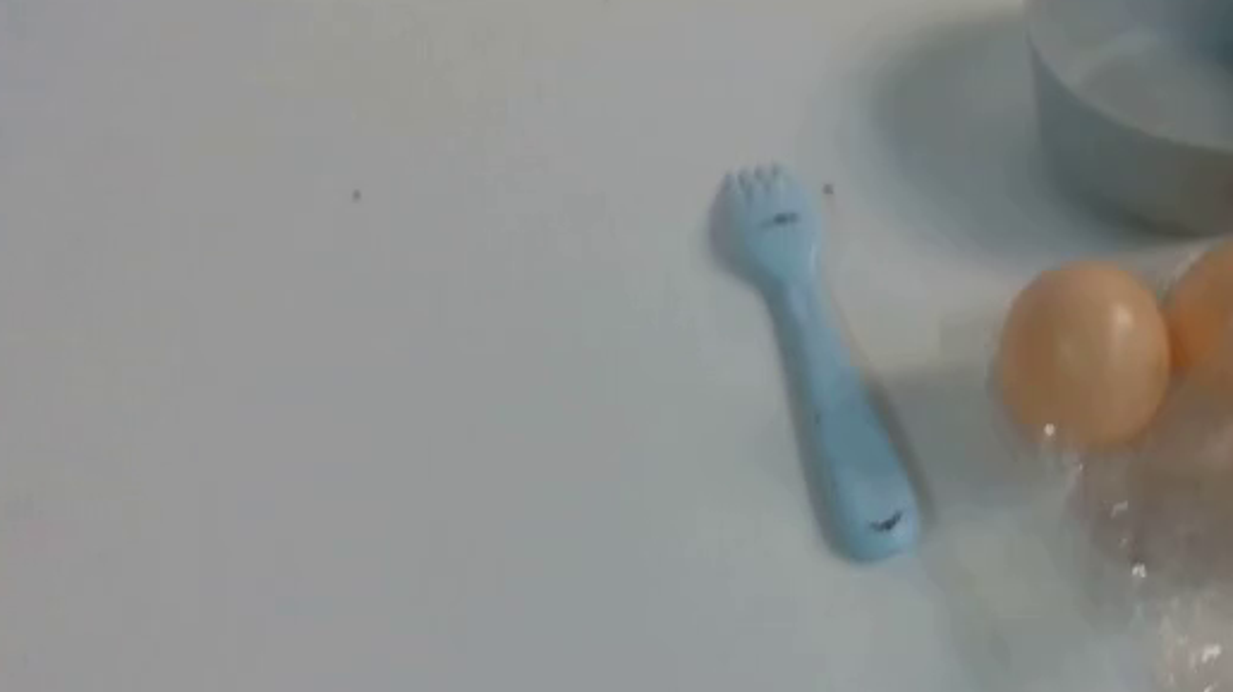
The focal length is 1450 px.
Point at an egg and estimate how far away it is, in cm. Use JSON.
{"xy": [1083, 369], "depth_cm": 36.0}
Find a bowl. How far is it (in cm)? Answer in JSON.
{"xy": [1215, 77], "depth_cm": 48.9}
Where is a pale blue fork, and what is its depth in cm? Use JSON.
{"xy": [774, 221], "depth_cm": 46.0}
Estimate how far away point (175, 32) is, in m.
0.56
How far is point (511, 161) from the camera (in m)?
0.50
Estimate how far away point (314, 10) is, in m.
0.56
